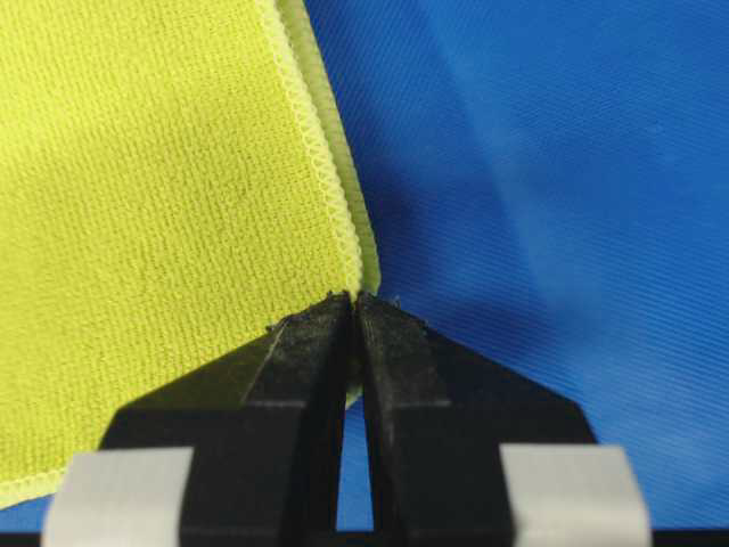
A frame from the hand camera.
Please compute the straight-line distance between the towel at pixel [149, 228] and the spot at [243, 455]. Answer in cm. 9.2 cm
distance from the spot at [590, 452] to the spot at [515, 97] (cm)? 12.5 cm
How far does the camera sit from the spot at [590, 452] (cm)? 7.6 cm
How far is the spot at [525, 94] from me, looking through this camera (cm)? 18.4 cm
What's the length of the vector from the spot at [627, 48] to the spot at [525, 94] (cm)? 2.9 cm
